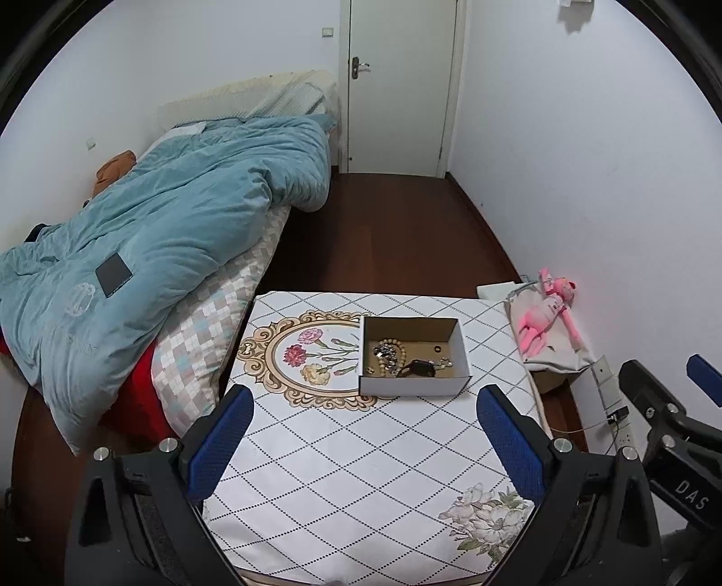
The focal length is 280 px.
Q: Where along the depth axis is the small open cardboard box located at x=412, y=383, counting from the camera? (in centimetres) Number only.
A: 41.3
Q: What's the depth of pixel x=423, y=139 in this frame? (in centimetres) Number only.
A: 195.4
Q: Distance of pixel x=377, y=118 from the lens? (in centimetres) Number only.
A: 182.3
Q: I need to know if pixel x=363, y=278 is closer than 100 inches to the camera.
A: Yes.
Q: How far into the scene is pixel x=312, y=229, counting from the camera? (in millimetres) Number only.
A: 1563
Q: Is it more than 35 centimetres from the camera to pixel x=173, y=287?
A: Yes.
